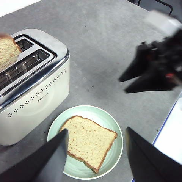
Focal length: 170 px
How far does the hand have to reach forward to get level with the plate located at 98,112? Around 37.4 centimetres.
